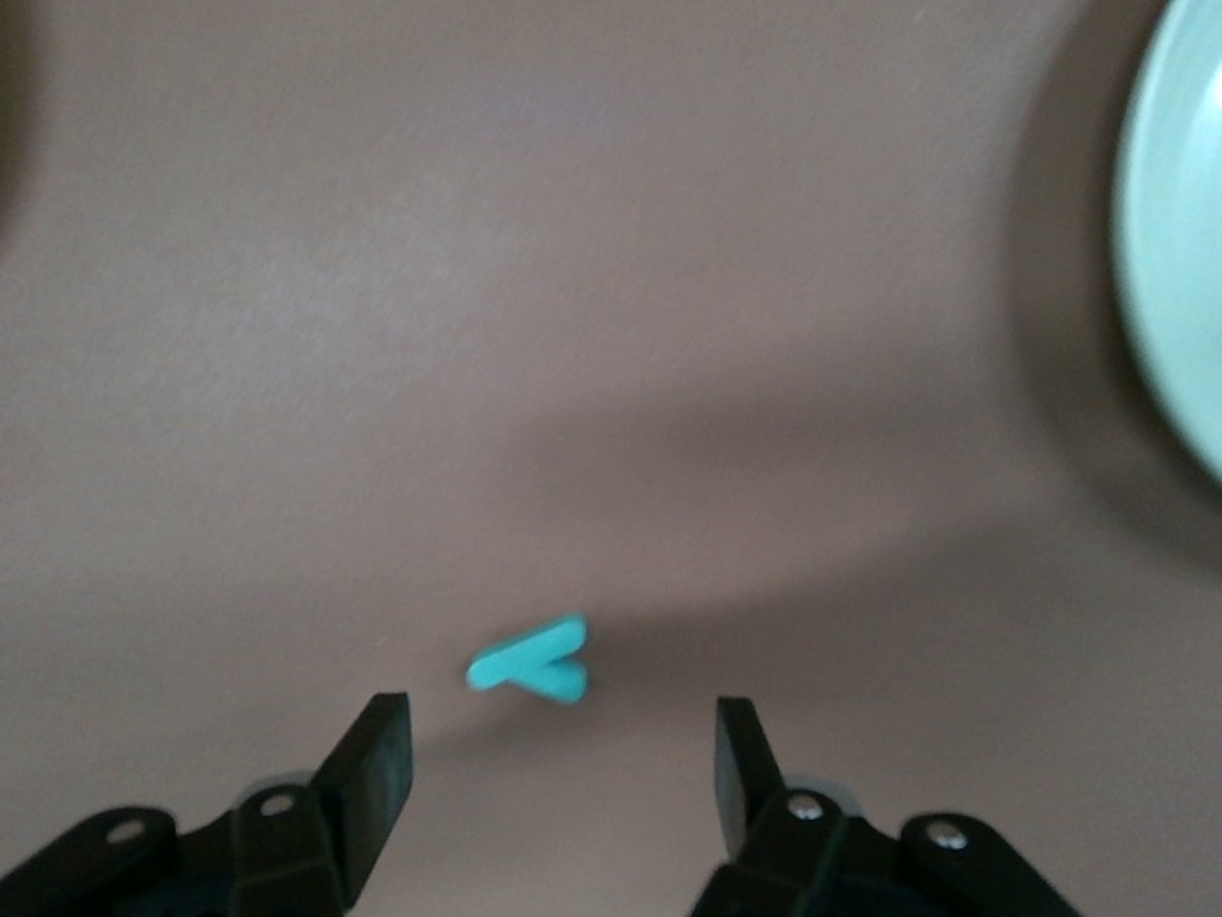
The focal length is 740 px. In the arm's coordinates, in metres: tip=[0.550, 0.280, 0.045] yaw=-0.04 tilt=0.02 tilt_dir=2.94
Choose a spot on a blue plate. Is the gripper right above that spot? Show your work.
Blue plate: pixel (1169, 176)
Going straight down, the gripper lands at: (579, 655)
Error right in the picture ≈ 0.149 m
Error up in the picture ≈ 0.125 m
Picture right, in the arm's axes = (cos(yaw), sin(yaw)) = (cos(-0.04), sin(-0.04)) = (0.999, -0.040)
Picture up, in the arm's axes = (-sin(yaw), cos(yaw)) = (0.040, 0.999)
Move = error right × picture right + error up × picture up = 0.149 × (0.999, -0.040) + 0.125 × (0.040, 0.999) = (0.154, 0.119) m
Goal = tip + move = (0.550, 0.280) + (0.154, 0.119) = (0.704, 0.399) m
Distance to move = √(0.154² + 0.119²) = 0.195 m
Lined up (within 0.02 m)? 0.195 ≥ 0.02, so no
